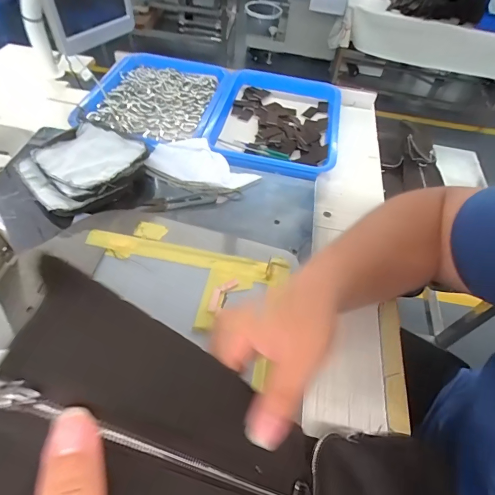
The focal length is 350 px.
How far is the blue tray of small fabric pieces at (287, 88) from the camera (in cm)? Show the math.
Endpoints: (212, 112), (338, 135)
Physical size ≈ 23.7 cm
Size in the image = √((338 − 212)² + (135 − 112)²) = 128 px
Distance from the camera = focal length × physical size / size in the image = 350 × 23.7 / 128 = 64.8 cm
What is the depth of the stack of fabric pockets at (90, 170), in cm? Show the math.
Endpoints: (36, 201), (139, 140)
Physical size ≈ 16.8 cm
Size in the image = √((139 − 36)² + (201 − 140)²) = 120 px
Distance from the camera = focal length × physical size / size in the image = 350 × 16.8 / 120 = 49.0 cm
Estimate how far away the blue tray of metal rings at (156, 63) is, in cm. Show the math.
Endpoints: (68, 122), (230, 73)
Physical size ≈ 31.6 cm
Size in the image = √((230 − 68)² + (122 − 73)²) = 169 px
Distance from the camera = focal length × physical size / size in the image = 350 × 31.6 / 169 = 65.4 cm
